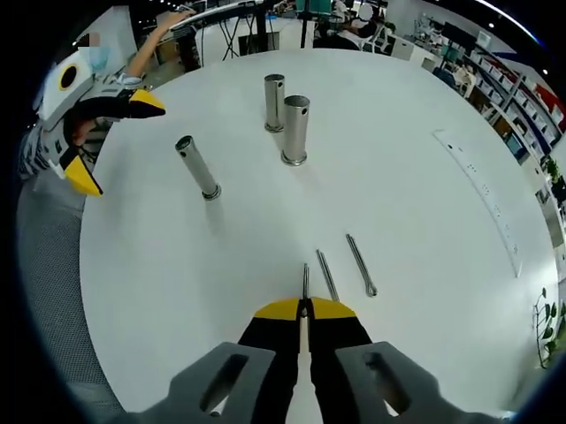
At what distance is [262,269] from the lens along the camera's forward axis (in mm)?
137

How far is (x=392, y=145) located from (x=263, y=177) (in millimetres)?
167

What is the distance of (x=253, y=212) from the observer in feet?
0.515

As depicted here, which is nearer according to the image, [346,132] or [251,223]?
[251,223]

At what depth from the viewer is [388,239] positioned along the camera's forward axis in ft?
0.491

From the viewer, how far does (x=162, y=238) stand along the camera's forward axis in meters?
0.142

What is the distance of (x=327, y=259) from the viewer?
14.2cm

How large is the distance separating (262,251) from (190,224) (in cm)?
7.1

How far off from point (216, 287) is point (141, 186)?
0.514 feet

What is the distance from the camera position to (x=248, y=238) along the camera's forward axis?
14.7 cm

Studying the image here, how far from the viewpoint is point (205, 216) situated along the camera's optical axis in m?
0.154

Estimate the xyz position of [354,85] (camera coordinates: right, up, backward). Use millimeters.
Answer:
(115, 250, -280)

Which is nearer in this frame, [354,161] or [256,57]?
[354,161]

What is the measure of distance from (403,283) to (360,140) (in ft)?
0.544

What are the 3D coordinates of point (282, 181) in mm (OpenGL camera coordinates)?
(-10, 32, -171)

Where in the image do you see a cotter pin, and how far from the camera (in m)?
[305,281], 0.133 m

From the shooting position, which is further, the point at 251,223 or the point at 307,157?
the point at 307,157

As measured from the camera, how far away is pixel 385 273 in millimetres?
137
